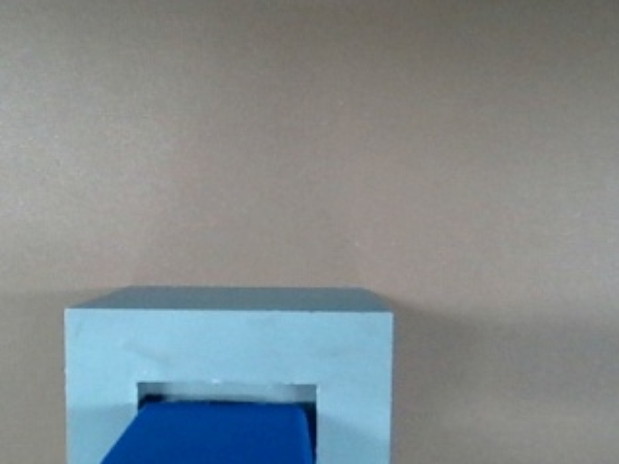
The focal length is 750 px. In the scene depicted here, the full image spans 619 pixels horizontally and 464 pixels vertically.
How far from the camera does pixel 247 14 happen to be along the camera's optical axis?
28.7 centimetres

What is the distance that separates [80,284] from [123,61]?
0.09m

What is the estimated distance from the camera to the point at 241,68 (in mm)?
286

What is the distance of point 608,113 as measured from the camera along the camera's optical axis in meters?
0.29

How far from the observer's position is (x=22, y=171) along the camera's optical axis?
28.0cm

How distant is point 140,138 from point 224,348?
0.11m

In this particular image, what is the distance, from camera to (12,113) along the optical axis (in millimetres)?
281

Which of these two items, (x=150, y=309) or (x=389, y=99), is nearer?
(x=150, y=309)

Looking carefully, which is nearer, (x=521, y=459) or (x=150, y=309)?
(x=150, y=309)

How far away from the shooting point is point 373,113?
28.8 cm

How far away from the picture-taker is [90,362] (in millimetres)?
200

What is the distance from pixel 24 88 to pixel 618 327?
0.24 m

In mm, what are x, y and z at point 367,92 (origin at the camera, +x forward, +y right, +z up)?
(288, 21, 52)

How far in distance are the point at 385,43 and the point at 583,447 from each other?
6.73 inches

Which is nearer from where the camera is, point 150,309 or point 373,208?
point 150,309

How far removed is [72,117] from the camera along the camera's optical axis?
0.925 feet

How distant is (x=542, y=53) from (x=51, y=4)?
0.612ft

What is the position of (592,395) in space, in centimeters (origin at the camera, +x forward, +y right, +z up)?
(28.8, 10.7, -6.2)

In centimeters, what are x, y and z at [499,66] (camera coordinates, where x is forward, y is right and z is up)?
(29.1, 7.1, 6.2)

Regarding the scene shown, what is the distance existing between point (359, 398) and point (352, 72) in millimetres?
134

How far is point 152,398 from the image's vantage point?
0.20 meters
